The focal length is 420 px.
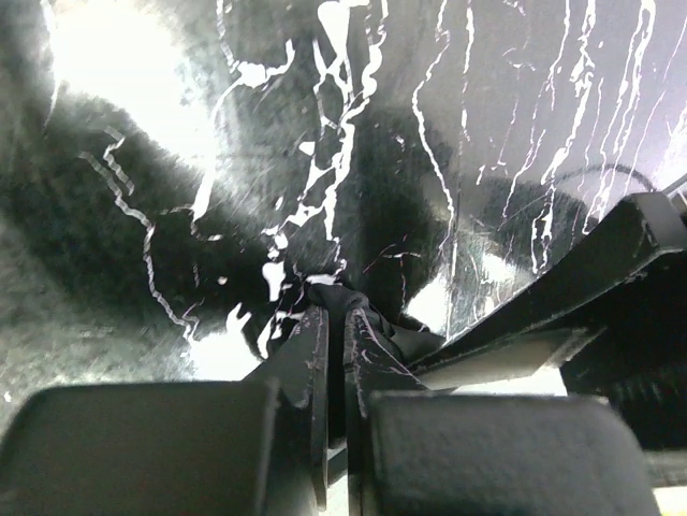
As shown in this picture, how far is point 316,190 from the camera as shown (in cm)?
13.0

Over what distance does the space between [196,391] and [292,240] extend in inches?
3.87

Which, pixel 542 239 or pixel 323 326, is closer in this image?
pixel 323 326

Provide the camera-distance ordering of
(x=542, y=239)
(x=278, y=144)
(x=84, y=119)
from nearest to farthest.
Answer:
(x=84, y=119)
(x=278, y=144)
(x=542, y=239)

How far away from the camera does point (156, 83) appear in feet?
0.30

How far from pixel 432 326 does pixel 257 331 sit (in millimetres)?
97

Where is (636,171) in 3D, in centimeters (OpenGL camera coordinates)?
(19.6, 6.1, -27.9)

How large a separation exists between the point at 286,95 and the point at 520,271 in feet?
0.58

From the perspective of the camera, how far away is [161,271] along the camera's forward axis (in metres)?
0.11

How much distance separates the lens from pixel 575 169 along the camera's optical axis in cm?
22.6

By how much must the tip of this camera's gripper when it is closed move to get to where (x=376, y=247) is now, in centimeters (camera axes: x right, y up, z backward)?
(1.4, 2.5, -0.8)

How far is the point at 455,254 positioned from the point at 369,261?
52 mm

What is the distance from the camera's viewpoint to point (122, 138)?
0.302 feet

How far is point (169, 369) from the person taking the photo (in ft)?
0.41

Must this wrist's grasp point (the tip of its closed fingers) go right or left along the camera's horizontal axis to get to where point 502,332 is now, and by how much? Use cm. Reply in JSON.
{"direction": "right", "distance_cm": 5.8}

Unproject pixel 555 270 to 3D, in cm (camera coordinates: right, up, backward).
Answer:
(7.1, -0.3, -14.0)

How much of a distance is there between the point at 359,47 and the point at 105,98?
0.221ft

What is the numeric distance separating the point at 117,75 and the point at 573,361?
18.4 cm

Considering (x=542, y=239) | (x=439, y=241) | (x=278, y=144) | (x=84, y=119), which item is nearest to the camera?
(x=84, y=119)

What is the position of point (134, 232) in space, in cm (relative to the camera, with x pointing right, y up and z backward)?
(-5.2, 0.7, -10.2)

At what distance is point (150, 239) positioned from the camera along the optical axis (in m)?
0.10

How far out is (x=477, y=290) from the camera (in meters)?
0.22

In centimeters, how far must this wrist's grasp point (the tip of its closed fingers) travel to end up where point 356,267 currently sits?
1.9

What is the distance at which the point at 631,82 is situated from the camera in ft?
0.73

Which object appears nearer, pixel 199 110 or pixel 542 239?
pixel 199 110

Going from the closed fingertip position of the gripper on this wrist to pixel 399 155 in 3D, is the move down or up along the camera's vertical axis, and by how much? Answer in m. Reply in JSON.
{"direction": "up", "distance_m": 0.056}

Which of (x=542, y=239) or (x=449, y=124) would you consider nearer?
(x=449, y=124)
